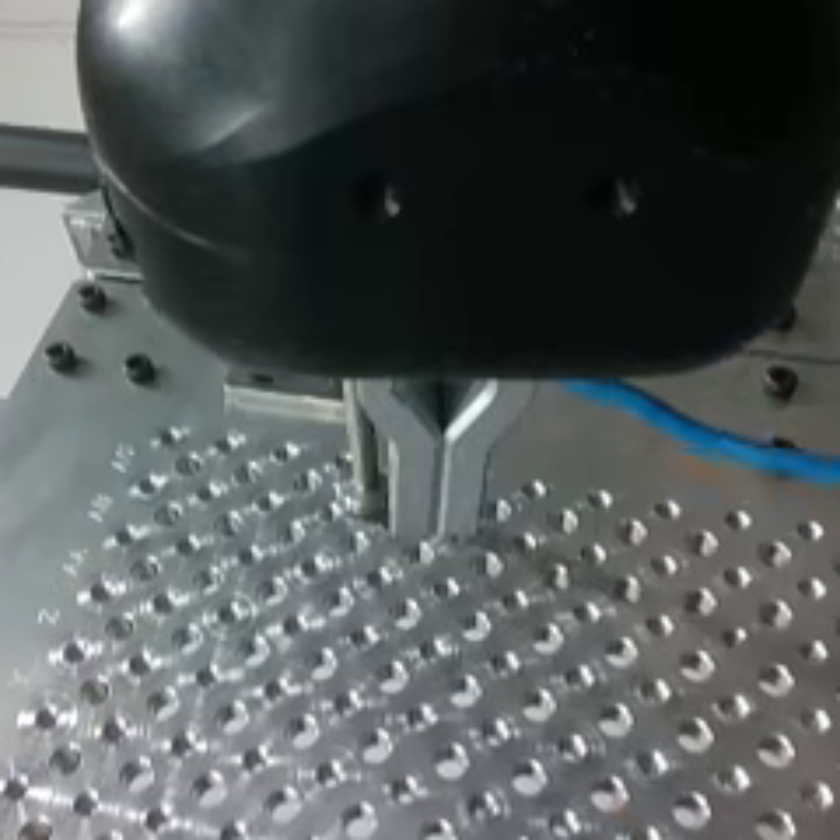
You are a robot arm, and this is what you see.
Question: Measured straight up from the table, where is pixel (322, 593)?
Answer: ~0.0 centimeters

